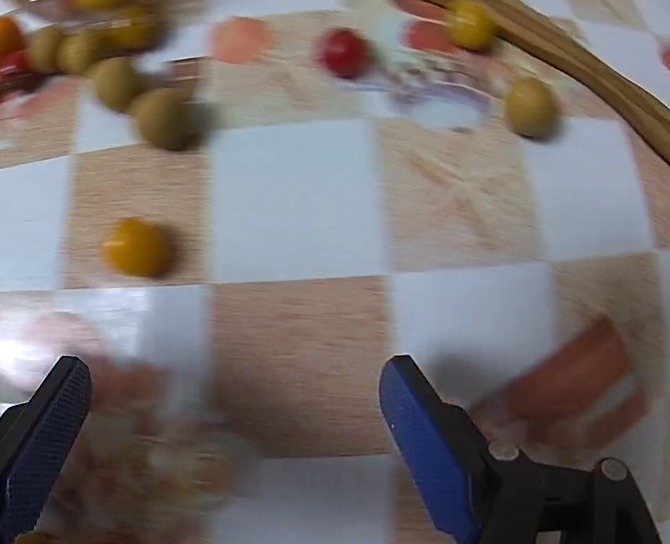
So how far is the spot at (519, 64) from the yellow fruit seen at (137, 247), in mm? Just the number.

187

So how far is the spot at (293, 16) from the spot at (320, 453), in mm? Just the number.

188

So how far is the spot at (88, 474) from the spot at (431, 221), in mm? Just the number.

167

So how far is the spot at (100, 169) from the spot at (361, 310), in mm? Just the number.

125

